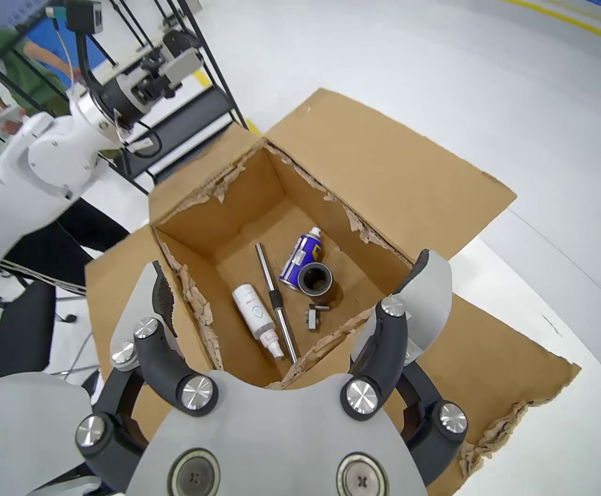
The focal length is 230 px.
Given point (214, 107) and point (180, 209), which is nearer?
point (180, 209)

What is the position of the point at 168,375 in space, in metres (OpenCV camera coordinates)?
(-0.039, 0.044, 0.072)

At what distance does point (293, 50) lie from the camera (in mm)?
2016

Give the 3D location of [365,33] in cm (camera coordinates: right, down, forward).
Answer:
(65.6, -178.8, 182.0)

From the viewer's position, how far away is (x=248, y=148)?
0.357 meters

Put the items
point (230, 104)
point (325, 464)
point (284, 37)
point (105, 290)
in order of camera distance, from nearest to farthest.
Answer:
point (325, 464) → point (105, 290) → point (230, 104) → point (284, 37)

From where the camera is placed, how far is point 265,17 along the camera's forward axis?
2.464 meters

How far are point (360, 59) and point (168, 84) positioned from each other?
2.011 metres

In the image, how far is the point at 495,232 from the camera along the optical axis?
953mm

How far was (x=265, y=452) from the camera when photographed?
0.205 ft

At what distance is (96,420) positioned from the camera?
0.070 metres

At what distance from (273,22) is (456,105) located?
225.5cm

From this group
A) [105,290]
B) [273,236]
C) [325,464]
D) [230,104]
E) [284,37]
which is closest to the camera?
[325,464]

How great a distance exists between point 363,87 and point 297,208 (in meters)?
1.574

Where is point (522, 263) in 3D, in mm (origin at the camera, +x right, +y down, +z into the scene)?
(992, 96, 877)

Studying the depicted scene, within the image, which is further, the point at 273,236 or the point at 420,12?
the point at 420,12

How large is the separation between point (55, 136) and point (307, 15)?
3017 mm

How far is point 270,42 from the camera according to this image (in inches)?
86.08

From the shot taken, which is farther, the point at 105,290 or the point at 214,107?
the point at 214,107

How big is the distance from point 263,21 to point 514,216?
310.8 centimetres

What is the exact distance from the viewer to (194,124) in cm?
133.7

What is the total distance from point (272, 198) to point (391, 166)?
0.253 meters

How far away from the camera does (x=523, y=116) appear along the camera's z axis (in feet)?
3.721
